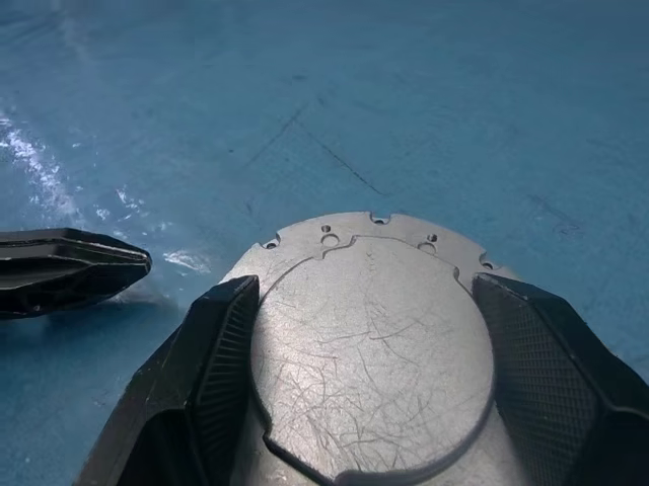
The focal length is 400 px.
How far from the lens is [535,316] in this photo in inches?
2.99

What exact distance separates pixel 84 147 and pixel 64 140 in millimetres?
22

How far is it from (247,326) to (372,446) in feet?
0.121

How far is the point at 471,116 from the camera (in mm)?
217

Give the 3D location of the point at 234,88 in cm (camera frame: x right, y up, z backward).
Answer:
(-5.7, 10.8, -27.4)

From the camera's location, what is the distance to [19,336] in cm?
15.6

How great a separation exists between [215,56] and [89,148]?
0.431 ft

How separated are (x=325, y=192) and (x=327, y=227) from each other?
0.071 meters

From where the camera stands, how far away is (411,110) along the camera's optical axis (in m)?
0.228

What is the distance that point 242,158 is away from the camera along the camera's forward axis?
0.217 m

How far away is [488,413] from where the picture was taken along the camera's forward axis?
0.264 ft

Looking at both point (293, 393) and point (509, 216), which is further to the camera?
point (509, 216)

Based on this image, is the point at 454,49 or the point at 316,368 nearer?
the point at 316,368

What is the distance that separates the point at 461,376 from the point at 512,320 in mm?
16

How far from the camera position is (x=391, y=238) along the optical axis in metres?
0.113

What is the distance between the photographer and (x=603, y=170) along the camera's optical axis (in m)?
0.178

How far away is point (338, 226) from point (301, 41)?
0.251 m

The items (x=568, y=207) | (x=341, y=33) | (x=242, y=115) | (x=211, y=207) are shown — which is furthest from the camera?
(x=341, y=33)

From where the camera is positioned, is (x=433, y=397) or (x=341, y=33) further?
(x=341, y=33)

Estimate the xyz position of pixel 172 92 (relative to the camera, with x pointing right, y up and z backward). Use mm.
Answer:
(-104, 109, -284)

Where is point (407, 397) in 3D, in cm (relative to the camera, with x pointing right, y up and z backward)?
(1.8, -3.1, -8.1)

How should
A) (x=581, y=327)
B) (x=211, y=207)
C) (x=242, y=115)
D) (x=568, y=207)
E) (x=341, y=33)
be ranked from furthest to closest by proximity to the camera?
(x=341, y=33) → (x=242, y=115) → (x=211, y=207) → (x=568, y=207) → (x=581, y=327)

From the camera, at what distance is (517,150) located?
194 mm
